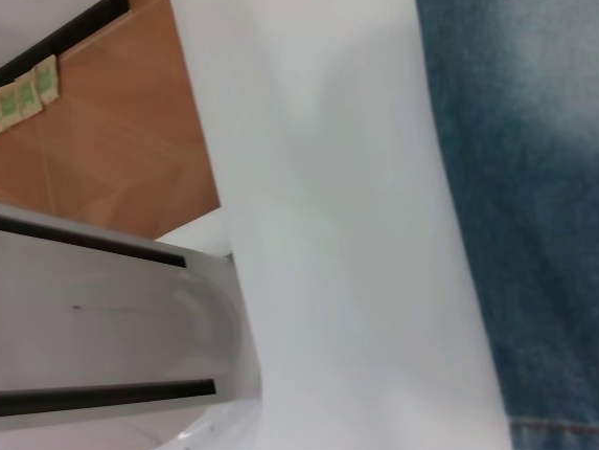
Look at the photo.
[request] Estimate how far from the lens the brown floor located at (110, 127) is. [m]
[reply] 1.389
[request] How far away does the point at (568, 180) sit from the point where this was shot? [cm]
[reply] 26.2
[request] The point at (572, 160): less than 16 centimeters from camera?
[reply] No.
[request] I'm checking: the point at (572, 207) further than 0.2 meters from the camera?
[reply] Yes.
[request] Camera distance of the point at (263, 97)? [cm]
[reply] 33.1
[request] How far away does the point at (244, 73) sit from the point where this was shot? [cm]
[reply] 33.9
